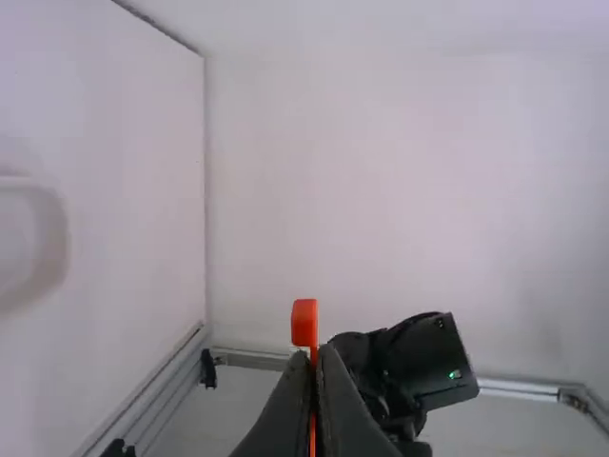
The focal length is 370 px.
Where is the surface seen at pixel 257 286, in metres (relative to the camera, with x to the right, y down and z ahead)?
(-0.151, 0.147, 1.012)

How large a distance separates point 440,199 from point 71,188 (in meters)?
0.76

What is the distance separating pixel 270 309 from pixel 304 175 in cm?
37.6

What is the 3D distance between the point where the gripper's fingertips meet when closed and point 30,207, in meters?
0.48

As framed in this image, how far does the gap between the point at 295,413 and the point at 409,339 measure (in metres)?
0.25

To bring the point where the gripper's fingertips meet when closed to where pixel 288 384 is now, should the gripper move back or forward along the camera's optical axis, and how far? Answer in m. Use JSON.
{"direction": "back", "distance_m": 0.023}

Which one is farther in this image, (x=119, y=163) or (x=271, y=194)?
(x=271, y=194)

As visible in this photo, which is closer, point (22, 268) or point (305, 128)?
point (22, 268)

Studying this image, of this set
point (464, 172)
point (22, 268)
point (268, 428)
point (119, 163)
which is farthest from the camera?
point (464, 172)

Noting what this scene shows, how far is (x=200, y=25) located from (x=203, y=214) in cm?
44.6

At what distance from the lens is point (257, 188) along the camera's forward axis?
3.158ft

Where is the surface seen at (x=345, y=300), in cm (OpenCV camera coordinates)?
(8.8, 18.1, 98.9)

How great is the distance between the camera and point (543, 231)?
0.90 meters

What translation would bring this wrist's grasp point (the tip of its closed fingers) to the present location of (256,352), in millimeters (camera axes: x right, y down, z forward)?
(-157, 300, 934)

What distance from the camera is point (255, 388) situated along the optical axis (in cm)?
107.8

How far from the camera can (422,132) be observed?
0.89 metres

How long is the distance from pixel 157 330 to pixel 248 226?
34.3 centimetres

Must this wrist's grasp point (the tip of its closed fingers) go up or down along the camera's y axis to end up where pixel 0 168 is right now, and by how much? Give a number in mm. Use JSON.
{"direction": "up", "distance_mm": 105}

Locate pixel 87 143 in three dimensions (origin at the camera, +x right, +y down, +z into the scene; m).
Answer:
(-0.326, -0.128, 0.532)

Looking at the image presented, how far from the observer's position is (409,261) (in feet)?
3.11

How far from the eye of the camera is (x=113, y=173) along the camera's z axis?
1.961ft

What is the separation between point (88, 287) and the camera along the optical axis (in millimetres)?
553

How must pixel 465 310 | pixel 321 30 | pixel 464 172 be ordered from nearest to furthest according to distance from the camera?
pixel 321 30, pixel 464 172, pixel 465 310

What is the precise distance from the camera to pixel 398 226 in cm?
93.6

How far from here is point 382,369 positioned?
0.30m

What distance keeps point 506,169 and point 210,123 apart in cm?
73.7

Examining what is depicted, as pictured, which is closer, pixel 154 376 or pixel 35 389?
pixel 35 389
